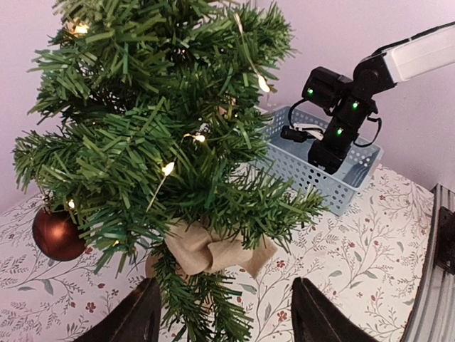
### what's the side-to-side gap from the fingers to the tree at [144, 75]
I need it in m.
Roughly 0.041 m to the left.

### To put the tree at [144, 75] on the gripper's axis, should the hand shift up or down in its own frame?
You'd move up.

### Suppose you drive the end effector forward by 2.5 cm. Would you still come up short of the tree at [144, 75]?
yes

